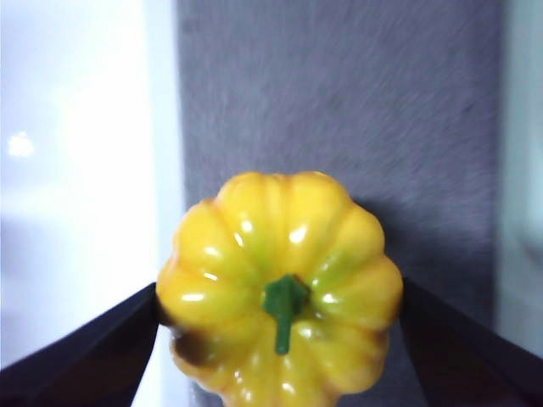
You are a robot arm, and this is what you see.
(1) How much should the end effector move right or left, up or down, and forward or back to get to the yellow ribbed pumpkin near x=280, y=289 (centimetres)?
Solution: 0.1 to the left, then 1.7 up, then 2.3 back
